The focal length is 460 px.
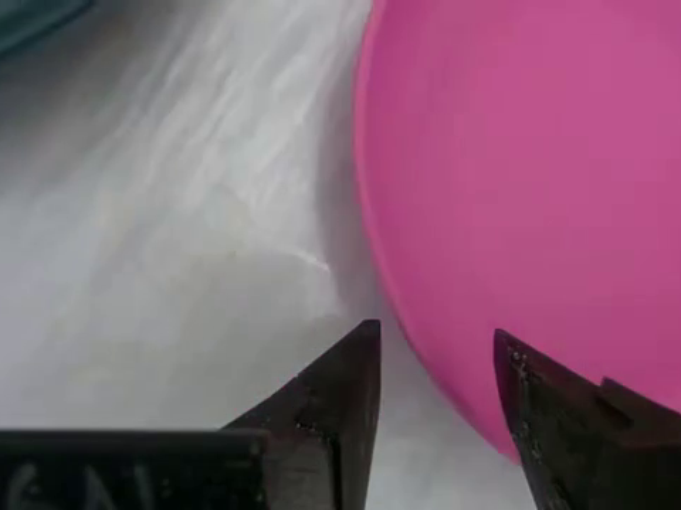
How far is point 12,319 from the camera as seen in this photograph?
109 millimetres

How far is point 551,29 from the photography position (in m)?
0.137

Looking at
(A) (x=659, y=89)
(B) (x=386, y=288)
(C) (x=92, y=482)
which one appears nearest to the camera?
(C) (x=92, y=482)

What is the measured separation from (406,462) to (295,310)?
0.051 m

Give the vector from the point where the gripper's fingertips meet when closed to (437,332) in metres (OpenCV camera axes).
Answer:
(0.004, 0.001, 0.010)

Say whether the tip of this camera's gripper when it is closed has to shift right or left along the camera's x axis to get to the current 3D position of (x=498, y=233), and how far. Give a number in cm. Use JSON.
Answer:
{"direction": "right", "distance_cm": 2.5}

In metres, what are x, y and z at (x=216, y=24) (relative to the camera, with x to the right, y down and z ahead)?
(-0.032, -0.061, 0.124)

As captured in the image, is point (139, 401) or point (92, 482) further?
point (139, 401)

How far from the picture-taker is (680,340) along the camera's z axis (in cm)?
14.1

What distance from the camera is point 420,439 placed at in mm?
124

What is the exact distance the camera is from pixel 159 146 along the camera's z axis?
11.8cm

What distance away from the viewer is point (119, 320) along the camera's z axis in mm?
112

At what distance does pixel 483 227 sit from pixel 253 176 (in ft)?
0.215

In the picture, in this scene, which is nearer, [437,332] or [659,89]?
[437,332]

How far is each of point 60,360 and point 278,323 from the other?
0.049m

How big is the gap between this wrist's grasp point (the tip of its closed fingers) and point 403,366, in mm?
21

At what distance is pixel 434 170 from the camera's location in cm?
12.7

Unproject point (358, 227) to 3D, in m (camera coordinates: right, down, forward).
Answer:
(0.005, -0.008, 0.126)

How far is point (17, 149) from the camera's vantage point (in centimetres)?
11.2

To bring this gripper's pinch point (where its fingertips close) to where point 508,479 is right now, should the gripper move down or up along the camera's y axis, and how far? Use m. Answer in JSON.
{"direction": "down", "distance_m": 0.046}

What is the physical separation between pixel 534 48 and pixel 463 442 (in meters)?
0.120

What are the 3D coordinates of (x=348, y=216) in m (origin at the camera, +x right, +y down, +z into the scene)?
(0.002, -0.011, 0.125)

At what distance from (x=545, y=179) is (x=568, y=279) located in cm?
3.2

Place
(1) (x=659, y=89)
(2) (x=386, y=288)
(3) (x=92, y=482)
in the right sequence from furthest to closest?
(1) (x=659, y=89) > (2) (x=386, y=288) > (3) (x=92, y=482)

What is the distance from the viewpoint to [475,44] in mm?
132

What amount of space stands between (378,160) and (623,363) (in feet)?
0.332

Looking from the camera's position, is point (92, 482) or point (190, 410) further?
point (190, 410)
